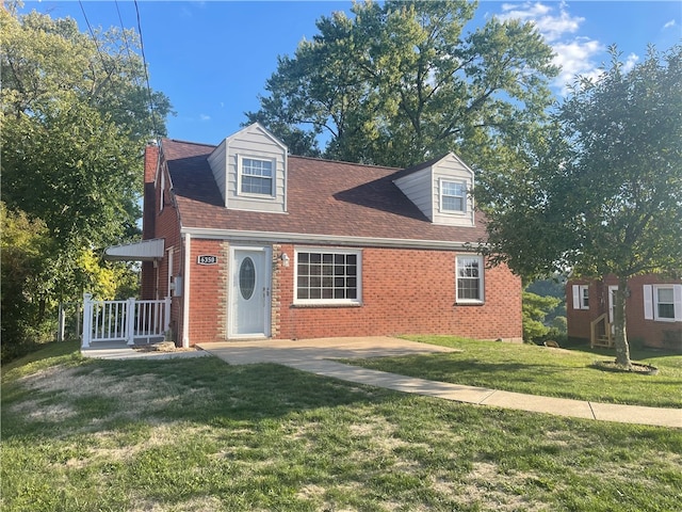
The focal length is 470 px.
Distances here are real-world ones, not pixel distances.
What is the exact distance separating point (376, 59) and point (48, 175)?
2079 centimetres

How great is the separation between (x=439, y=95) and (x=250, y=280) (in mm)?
21762

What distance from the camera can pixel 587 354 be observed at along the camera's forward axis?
12.1 meters

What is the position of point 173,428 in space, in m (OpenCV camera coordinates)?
(-1.89, 1.94, 5.27)

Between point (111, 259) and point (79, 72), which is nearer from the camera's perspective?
point (111, 259)

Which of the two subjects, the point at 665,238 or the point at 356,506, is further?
the point at 665,238

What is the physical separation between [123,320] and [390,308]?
7488 mm

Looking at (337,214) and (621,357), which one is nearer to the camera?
(621,357)

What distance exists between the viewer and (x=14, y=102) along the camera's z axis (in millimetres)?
25531

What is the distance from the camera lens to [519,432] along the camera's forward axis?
200 inches

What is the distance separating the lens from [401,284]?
47.3 feet

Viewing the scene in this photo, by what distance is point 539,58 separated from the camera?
28.8 metres

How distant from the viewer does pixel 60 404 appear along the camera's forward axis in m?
6.54

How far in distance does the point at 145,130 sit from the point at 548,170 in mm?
26986

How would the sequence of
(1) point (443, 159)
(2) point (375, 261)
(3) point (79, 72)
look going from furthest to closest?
(3) point (79, 72) > (1) point (443, 159) > (2) point (375, 261)

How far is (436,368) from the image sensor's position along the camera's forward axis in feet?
28.3

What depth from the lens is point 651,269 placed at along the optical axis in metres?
9.52

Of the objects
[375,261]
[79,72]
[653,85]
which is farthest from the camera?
[79,72]

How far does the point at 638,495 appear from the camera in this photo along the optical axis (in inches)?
144

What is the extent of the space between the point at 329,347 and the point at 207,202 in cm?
523

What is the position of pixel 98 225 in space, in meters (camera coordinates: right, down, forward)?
(-8.64, -1.08, 16.64)

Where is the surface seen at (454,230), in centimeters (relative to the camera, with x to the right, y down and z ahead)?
(389, -86, 1602)

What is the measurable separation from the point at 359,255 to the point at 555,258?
5980 millimetres
